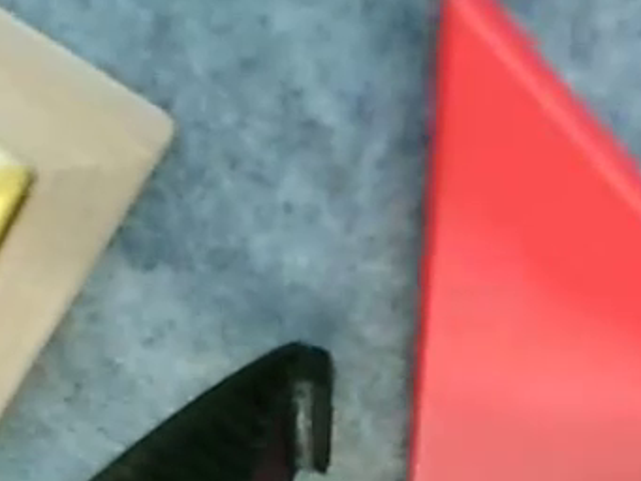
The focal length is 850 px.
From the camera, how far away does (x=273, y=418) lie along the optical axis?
10.5 cm

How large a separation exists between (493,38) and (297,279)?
0.139 ft

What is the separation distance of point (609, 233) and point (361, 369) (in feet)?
0.13

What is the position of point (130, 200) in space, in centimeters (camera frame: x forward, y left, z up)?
(9.9, 2.2, 0.5)

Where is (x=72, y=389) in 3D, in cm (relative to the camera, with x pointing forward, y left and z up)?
(12.9, 3.6, -2.2)

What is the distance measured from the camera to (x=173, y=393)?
0.13 m

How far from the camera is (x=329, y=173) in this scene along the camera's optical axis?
0.10 m

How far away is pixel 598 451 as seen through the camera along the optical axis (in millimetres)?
113

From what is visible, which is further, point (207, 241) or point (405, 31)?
point (207, 241)

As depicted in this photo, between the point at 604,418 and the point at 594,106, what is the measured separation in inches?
1.69

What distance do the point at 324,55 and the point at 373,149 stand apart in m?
0.01

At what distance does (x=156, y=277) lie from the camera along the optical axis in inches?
4.50

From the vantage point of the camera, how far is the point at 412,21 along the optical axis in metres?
0.09

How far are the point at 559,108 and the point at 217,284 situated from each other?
5.1cm

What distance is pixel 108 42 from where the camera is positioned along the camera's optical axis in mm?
96

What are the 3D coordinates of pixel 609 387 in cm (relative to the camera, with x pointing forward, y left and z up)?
(10.6, -3.7, -1.9)

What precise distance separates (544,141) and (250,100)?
3.3 cm

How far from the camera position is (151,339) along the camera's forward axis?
121mm

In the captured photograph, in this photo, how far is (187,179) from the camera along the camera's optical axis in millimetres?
105

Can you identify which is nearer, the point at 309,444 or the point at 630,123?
the point at 630,123

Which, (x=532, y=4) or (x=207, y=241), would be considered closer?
(x=532, y=4)
